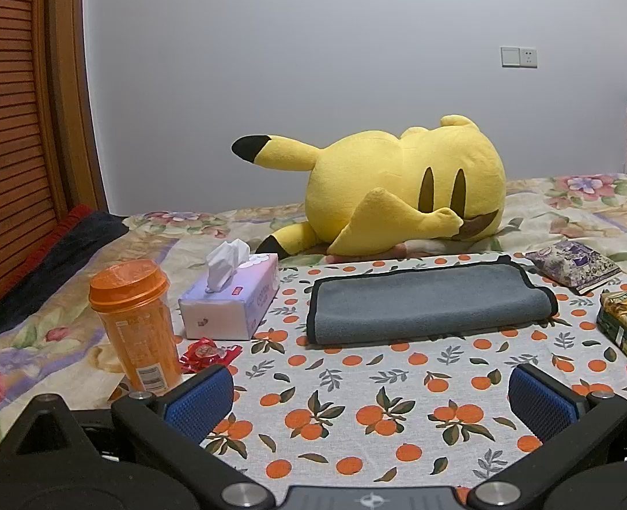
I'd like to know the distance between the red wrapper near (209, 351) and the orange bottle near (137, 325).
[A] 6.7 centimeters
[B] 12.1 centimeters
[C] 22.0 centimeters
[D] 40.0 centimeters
B
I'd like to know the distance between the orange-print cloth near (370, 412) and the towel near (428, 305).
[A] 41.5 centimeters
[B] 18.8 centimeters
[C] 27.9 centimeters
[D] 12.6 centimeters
B
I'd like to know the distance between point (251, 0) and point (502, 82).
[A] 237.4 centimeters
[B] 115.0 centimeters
B
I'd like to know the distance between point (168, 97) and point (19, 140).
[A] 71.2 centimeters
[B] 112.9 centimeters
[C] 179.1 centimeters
B
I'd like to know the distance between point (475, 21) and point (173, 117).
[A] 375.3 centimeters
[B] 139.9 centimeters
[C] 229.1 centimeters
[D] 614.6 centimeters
B
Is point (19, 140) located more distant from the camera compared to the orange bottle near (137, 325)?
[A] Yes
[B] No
A
